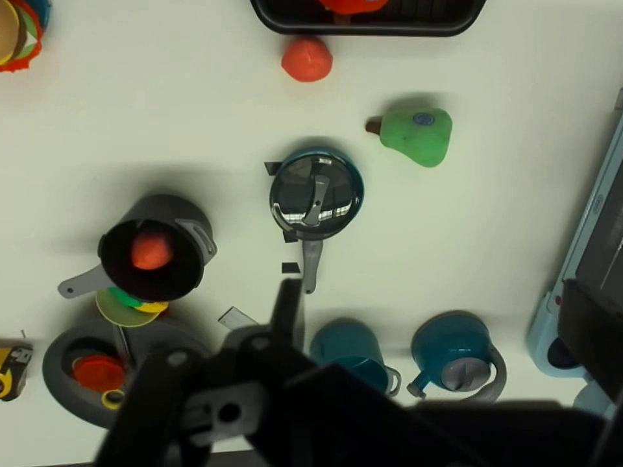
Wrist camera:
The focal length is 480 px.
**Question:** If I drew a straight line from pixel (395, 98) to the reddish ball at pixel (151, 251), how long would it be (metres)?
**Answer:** about 0.348 metres

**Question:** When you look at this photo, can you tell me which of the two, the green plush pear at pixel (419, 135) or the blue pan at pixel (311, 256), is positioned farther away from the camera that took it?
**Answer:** the blue pan

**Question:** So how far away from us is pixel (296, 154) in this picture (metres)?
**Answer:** about 0.570 metres

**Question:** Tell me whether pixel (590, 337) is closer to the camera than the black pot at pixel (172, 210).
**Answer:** yes

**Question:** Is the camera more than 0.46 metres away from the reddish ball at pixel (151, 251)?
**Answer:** yes

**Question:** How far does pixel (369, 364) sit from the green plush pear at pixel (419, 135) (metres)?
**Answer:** about 0.363 metres

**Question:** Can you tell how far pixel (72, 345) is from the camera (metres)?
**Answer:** about 0.684 metres

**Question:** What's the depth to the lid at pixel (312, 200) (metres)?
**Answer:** about 0.589 metres

